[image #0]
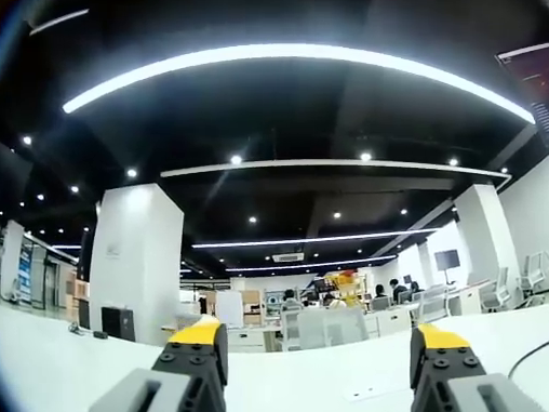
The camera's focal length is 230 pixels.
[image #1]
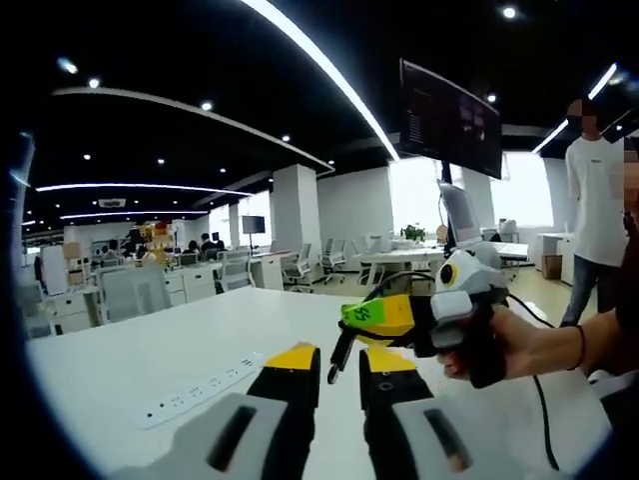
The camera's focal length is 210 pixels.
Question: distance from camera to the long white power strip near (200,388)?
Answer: About 0.8 feet from the camera.

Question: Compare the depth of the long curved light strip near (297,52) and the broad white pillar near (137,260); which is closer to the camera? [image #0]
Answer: The long curved light strip, by the look of it.

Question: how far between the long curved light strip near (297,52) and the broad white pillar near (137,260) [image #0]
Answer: roughly 8.8 feet

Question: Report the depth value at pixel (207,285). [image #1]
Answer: It's about 6.6 feet away.

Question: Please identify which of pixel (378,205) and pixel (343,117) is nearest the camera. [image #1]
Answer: The closer one is pixel (343,117).

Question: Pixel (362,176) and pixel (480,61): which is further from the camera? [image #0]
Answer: Pixel (362,176) is more distant.

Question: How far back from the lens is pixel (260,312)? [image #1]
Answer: Approximately 2.1 feet.

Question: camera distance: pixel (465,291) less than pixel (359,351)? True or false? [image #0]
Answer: False

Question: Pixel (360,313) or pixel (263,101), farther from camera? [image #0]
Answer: Pixel (263,101) is further.

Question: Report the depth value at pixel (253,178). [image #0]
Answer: The depth is 11.5 feet.

